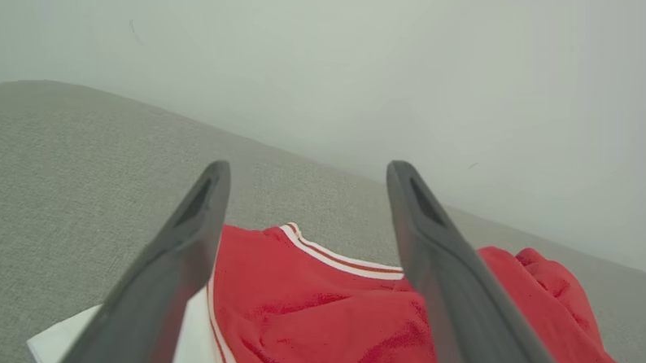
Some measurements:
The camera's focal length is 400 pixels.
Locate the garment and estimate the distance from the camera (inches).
(337, 339), 9.7 inches
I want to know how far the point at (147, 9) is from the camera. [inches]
20.2 inches
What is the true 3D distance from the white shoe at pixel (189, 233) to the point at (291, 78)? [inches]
This photo doesn't show any white shoe.
